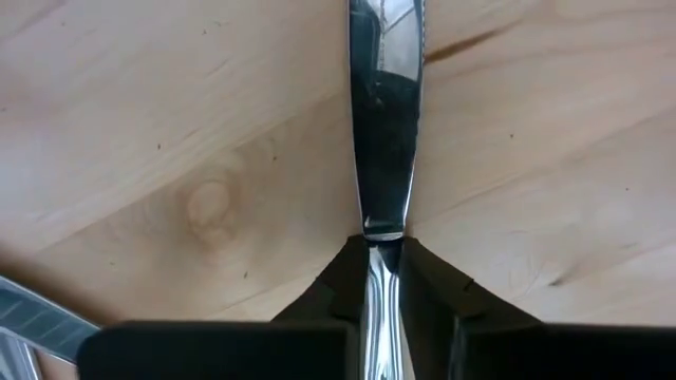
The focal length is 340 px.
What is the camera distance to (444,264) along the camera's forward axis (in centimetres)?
8.2

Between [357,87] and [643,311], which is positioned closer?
[357,87]

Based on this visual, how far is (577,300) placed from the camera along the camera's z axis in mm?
108

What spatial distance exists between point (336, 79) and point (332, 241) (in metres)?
0.043

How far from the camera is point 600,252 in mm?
101

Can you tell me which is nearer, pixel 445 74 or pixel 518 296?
pixel 445 74

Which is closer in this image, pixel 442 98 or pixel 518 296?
pixel 442 98

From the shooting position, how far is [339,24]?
73 mm

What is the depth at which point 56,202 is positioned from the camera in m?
0.089

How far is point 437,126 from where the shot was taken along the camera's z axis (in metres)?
0.083

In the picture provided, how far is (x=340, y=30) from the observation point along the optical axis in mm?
73

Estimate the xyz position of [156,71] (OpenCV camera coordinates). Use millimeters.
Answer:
(-42, -28, 78)

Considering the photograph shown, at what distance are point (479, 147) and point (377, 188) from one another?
0.028m

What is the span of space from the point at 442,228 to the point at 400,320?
3.0 centimetres

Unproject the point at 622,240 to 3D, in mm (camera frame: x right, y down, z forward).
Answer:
(83, 14, 99)

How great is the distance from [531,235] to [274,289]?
0.077m

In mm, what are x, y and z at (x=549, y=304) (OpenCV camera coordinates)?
(67, 36, 108)

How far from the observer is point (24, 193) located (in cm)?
8.8

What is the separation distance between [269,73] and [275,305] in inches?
2.66

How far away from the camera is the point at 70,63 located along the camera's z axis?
0.077 meters

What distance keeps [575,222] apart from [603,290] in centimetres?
3.0
